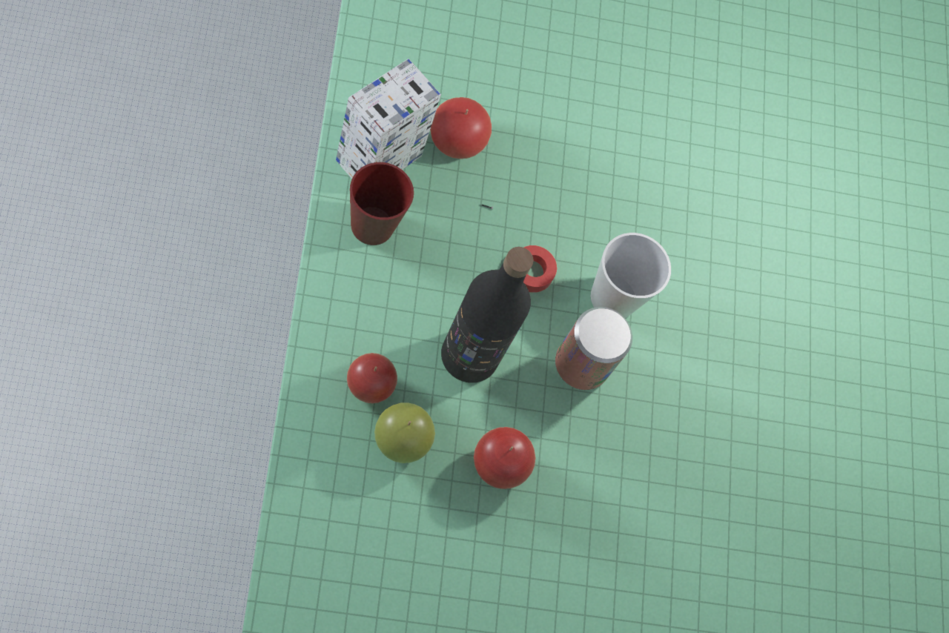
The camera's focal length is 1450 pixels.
Question: How do the bottle at (488,319) and the cup at (630,273) compare, which is closer to the camera?
Answer: The bottle.

Question: Estimate the camera's range to the spot at pixel (775,231). Measure in feet. A rough figure will do.
Answer: 7 feet.

Question: Tell me how far into the scene the can at (593,348) sits, measured from the camera. Measure in feet. A rough figure will do.
Answer: 6 feet.

Question: What's the distance from my viewpoint to the spot at pixel (490,267) (feet)? A rough figure will do.
Answer: 6 feet.

Question: ok so the spot at pixel (798,551) and the spot at pixel (734,44), which one is further away from the camera in this shot
Answer: The spot at pixel (734,44).

Question: Can you tell how far the spot at pixel (494,360) is from the camera (feet)? A rough figure will do.
Answer: 6 feet.

Question: I need to know: is the spot at pixel (526,448) over 10 feet from the camera? Reply YES or NO.
Answer: NO.

Question: How far back from the lens is the spot at pixel (759,184) (feet)? A rough figure will do.
Answer: 7 feet.

